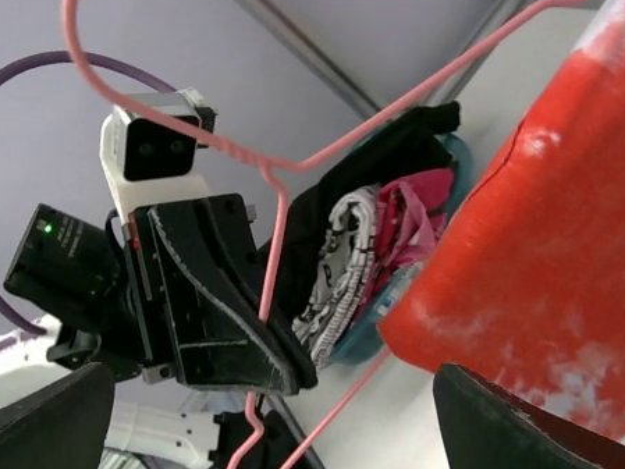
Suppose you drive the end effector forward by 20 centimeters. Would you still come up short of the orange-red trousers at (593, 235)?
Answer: No
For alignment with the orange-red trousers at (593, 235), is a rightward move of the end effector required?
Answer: Yes
